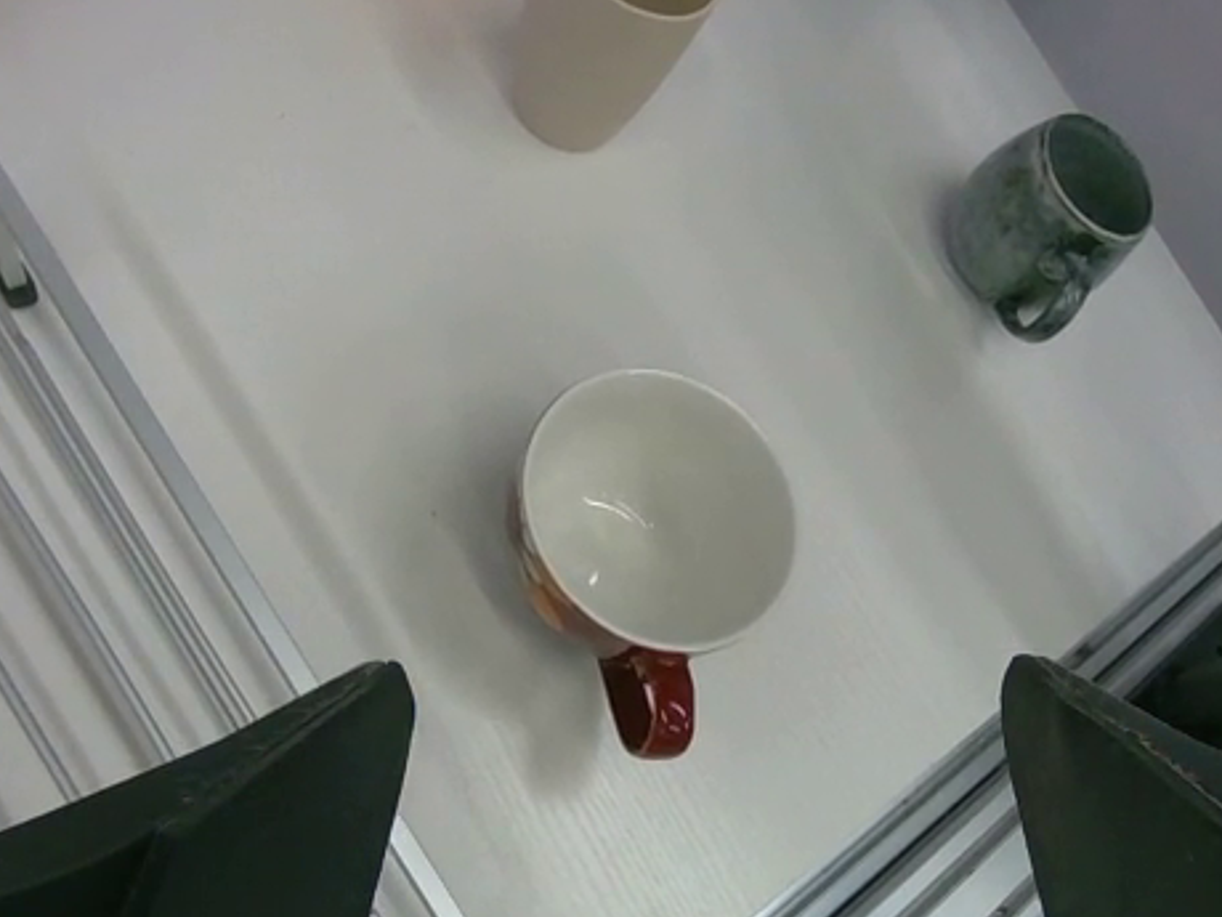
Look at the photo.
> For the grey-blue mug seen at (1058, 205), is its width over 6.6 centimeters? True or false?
True
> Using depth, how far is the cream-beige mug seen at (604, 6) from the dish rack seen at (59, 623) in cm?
31.3
